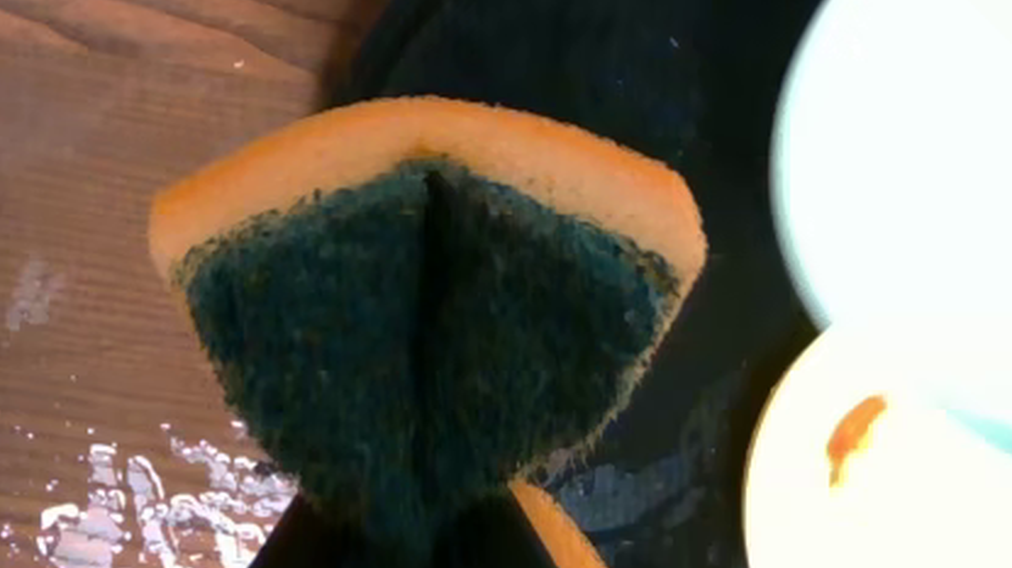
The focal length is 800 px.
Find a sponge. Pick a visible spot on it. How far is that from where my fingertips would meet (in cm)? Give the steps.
Where the fingertips would meet: pixel (398, 466), depth ~ 9.5 cm
Sponge: pixel (430, 259), depth ~ 7.0 cm
Forward = object depth - fingertip depth = 7.0 - 9.5 = -2.5 cm
Right of the fingertips ~ 0.3 cm
Down from the fingertips ~ -2.7 cm
Total distance = sqrt(forward**2 + right**2 + down**2) = sqrt((-2.5)**2 + 0.3**2 + (-2.7)**2) = 3.7 cm
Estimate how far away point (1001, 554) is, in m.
0.32
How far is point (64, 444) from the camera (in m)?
0.27
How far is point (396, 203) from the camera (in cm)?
6.8
